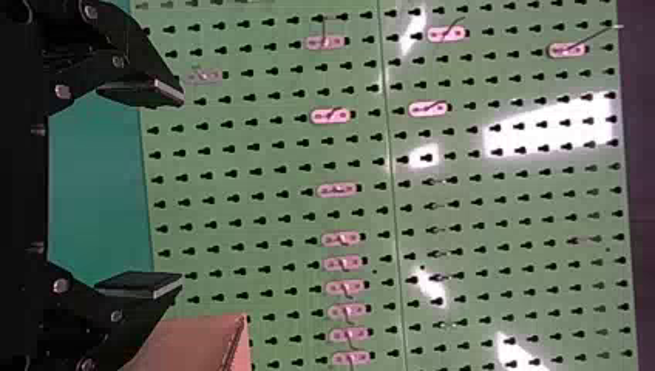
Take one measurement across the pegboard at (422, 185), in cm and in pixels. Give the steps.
True size ≈ 109.2 cm
Edge pixels: (149, 185), (624, 185)
Size in the image = 624 - 149 = 475 px
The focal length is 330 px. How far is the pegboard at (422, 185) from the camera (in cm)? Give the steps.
Depth = focal length * true size / size in the image = 330 * 109.2 / 475 = 75.9 cm
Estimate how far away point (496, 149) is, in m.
0.796
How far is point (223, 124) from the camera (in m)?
0.766
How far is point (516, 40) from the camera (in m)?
0.775
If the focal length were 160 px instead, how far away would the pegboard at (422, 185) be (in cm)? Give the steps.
Depth = focal length * true size / size in the image = 160 * 109.2 / 475 = 36.8 cm
